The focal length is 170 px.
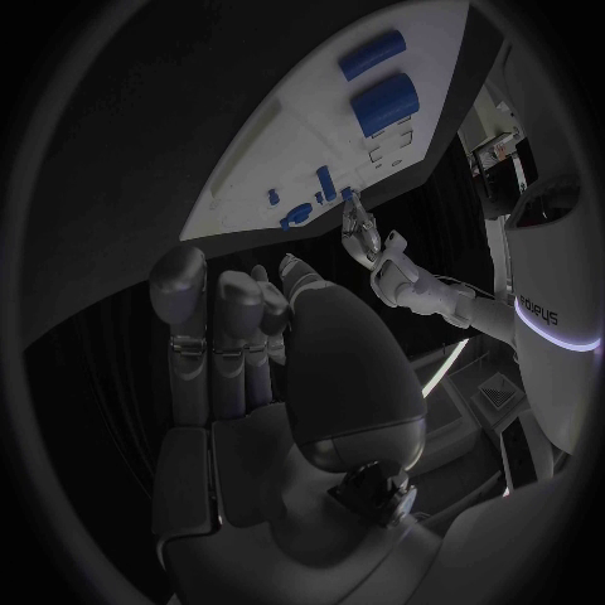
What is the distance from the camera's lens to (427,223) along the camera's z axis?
1.19 metres

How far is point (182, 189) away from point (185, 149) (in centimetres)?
4.8

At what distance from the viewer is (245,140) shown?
0.378ft

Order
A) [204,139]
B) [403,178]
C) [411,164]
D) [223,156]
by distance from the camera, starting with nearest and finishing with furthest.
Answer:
[204,139], [223,156], [411,164], [403,178]

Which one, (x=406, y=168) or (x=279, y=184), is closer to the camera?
(x=279, y=184)

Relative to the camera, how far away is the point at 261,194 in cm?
19.9

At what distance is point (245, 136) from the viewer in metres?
0.11

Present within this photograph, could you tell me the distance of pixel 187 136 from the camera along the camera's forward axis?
9.1cm

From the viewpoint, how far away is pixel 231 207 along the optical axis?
214mm

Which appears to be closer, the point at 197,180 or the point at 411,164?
the point at 197,180

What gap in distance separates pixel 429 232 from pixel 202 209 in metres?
1.71

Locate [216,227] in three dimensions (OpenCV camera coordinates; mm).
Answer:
(-132, -96, 246)

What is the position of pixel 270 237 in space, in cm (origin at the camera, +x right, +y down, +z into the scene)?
(-8.4, -15.5, 49.5)

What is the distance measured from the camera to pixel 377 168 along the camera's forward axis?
0.901 feet

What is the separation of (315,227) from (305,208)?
0.30 meters

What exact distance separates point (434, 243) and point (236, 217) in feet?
5.56

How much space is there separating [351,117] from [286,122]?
8.3cm

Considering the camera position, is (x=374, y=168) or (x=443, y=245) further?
(x=443, y=245)

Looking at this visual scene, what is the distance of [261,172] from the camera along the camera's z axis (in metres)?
0.15

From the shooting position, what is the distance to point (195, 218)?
0.19 metres

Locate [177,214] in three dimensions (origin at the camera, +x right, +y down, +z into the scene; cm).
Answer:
(-15.0, -8.6, 16.9)

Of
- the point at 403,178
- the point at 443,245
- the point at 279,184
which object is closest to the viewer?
the point at 279,184

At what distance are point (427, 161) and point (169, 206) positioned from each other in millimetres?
582
